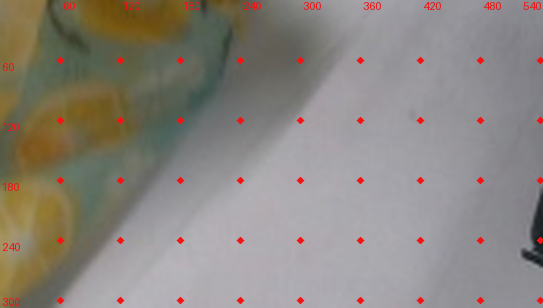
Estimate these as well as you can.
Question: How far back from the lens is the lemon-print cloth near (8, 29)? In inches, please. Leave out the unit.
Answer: 8.0

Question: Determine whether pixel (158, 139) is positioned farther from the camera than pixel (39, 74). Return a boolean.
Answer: true

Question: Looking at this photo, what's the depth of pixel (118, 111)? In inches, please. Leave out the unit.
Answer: 10.2

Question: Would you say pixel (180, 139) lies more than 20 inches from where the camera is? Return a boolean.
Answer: false

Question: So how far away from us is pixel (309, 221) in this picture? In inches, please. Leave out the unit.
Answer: 10.8

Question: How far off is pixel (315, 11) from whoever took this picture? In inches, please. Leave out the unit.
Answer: 13.7

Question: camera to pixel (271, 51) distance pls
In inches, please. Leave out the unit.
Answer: 12.7

